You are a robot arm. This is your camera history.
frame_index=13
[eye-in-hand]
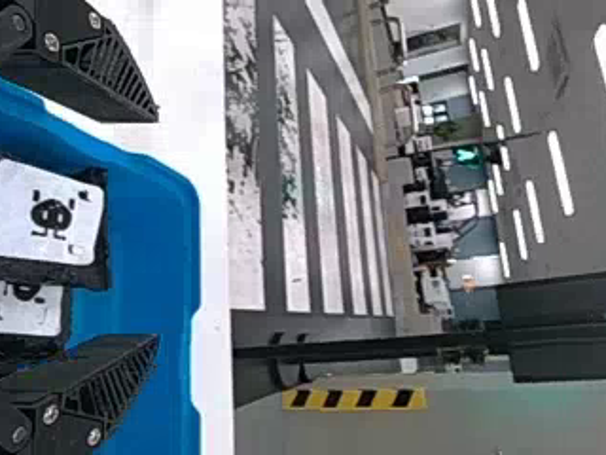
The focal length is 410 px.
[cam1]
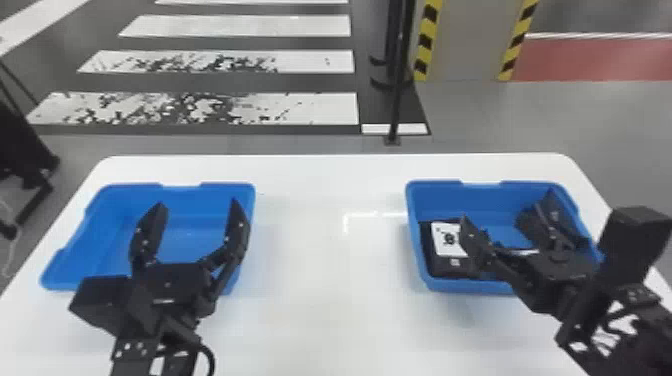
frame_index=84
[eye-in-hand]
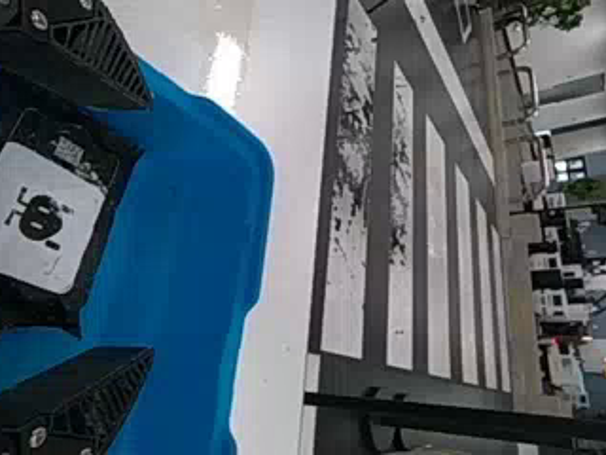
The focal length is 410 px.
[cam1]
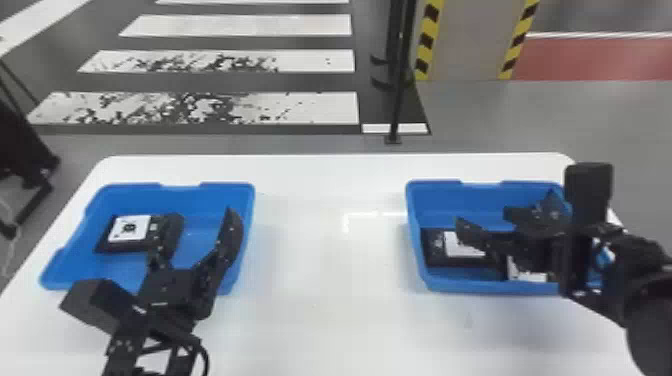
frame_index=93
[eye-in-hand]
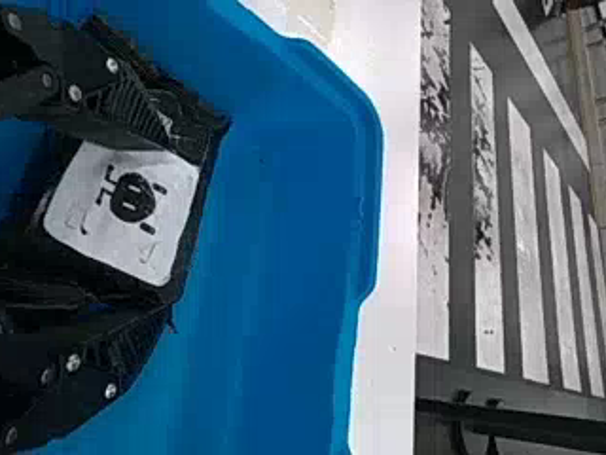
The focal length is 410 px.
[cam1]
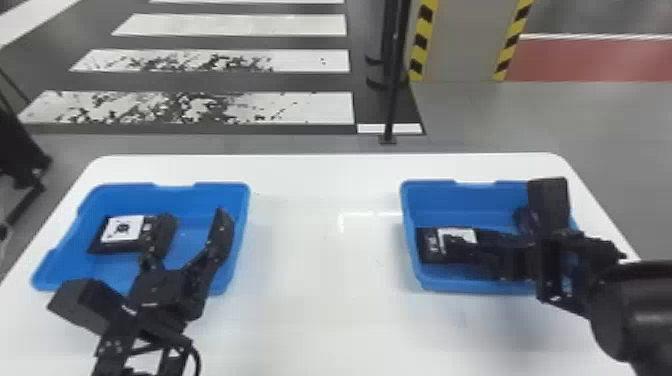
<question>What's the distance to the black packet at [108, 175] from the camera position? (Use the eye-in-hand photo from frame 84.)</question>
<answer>0.8 ft</answer>
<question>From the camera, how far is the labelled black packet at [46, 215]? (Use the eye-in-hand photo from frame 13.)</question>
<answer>0.8 ft</answer>
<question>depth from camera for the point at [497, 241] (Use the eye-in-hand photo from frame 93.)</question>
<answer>8.9 ft</answer>
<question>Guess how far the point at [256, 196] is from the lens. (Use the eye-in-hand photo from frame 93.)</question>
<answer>0.9 ft</answer>
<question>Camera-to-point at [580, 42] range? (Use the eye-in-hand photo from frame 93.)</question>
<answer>19.5 ft</answer>
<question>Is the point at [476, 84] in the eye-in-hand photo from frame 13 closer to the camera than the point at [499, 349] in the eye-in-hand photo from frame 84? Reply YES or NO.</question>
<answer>NO</answer>
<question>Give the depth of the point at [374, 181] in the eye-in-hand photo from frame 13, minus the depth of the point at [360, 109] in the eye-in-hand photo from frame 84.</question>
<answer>11.7 ft</answer>
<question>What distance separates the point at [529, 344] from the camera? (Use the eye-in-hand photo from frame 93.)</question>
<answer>9.4 ft</answer>
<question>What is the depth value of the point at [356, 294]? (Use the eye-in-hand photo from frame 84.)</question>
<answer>7.2 ft</answer>
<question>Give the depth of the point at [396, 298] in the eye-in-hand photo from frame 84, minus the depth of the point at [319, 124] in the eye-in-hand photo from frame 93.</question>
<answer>7.8 ft</answer>
